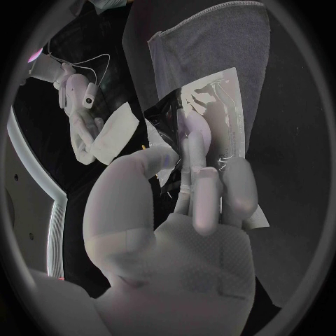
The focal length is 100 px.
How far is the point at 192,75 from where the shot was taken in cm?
14.1

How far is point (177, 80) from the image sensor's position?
0.174 metres

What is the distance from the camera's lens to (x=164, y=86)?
22.8 centimetres

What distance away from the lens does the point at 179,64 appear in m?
0.144

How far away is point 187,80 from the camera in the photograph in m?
0.154

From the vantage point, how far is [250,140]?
10.3 cm

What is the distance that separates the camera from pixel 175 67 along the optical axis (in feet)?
0.508
